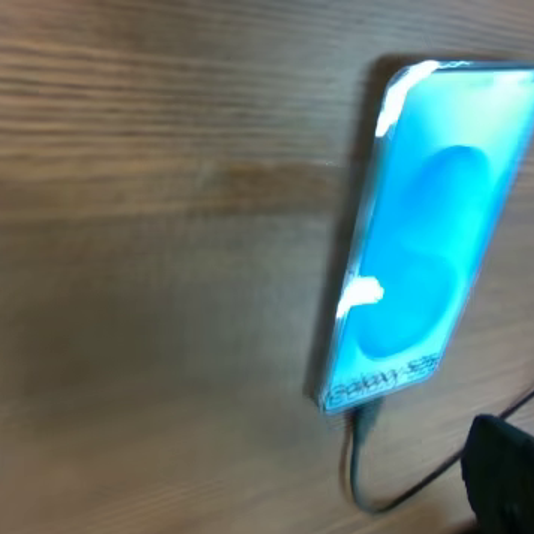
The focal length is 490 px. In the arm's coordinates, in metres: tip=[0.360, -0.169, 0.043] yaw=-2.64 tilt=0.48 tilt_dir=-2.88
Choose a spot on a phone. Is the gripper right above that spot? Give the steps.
Phone: pixel (461, 111)
Spot straight below the gripper: (135, 287)
Gap right in the image ≈ 0.107 m
Gap up in the image ≈ 0.041 m
Image right, in the arm's axes = (cos(yaw), sin(yaw)) = (cos(-2.64), sin(-2.64)) = (-0.877, -0.481)
Image up, in the arm's axes = (-sin(yaw), cos(yaw)) = (0.481, -0.877)
Move = gap right × image right + gap up × image up = 0.107 × (-0.877, -0.481) + 0.041 × (0.481, -0.877) = (-0.074, -0.087) m
New position = tip + move = (0.360, -0.169) + (-0.074, -0.087) = (0.286, -0.256) m
Distance to move = √((-0.074)² + (-0.087)²) = 0.114 m
Lined up (within 0.02 m)? 0.114 ≥ 0.02, so no
